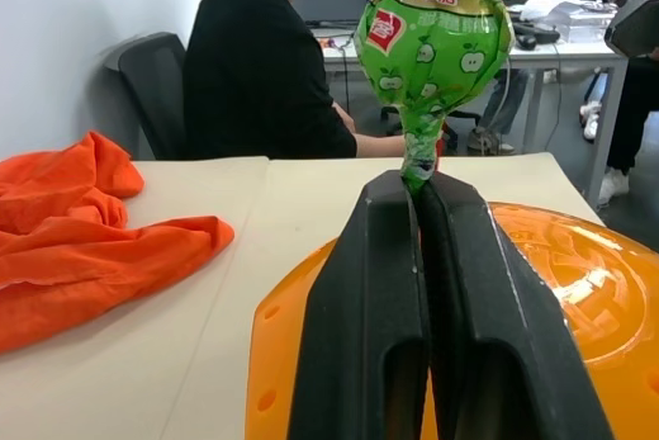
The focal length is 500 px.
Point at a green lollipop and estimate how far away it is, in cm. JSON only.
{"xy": [432, 39], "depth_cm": 9.1}
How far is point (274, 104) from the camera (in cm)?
89.3
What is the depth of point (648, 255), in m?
0.159
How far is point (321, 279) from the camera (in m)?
0.069
